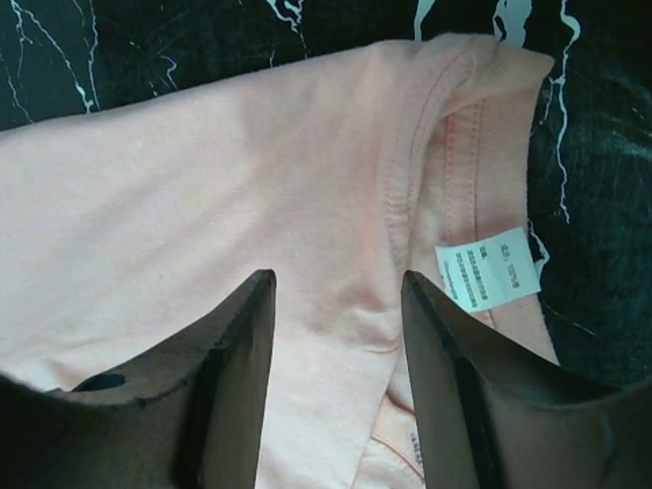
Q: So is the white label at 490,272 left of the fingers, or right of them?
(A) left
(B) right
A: B
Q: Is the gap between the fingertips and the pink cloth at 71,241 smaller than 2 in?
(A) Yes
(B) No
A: B
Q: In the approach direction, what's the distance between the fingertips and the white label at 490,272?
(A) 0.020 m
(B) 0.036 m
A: A
